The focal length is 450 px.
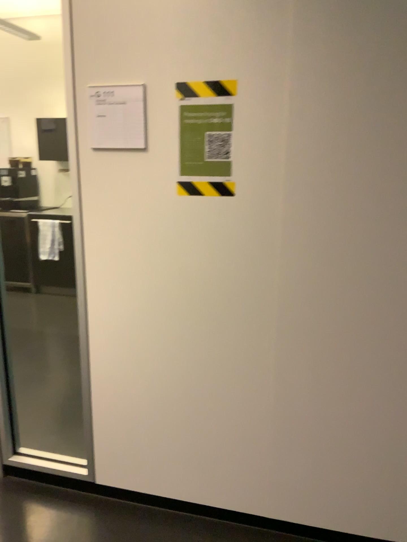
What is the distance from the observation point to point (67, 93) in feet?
5.35

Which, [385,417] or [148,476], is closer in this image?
[385,417]

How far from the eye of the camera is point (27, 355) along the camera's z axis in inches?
89.1

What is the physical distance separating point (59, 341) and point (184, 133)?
2615 mm

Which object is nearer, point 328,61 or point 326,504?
point 328,61

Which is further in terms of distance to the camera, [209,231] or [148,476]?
[148,476]

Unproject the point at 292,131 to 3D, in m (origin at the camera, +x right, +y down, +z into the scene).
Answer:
(0.29, -0.43, 1.45)

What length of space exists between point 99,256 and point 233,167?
2.02 ft

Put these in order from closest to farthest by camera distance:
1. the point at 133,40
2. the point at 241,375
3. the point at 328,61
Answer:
1. the point at 328,61
2. the point at 133,40
3. the point at 241,375

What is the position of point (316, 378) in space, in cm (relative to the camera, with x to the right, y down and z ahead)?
(40, 41, 162)

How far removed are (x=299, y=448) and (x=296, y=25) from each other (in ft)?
4.77

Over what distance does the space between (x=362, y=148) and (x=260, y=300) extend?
1.98 ft

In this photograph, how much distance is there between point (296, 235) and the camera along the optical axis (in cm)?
152

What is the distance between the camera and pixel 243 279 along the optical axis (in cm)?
161

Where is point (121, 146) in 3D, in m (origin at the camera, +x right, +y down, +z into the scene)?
(-0.29, -0.42, 1.62)

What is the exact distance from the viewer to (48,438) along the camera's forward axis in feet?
7.75

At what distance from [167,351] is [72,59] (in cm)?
112

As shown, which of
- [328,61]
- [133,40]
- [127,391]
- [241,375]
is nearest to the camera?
[328,61]

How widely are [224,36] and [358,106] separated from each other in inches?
18.8

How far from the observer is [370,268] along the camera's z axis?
1480mm

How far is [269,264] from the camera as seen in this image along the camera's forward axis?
5.16 ft

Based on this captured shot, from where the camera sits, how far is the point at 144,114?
1.57 metres

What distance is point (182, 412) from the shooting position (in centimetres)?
180
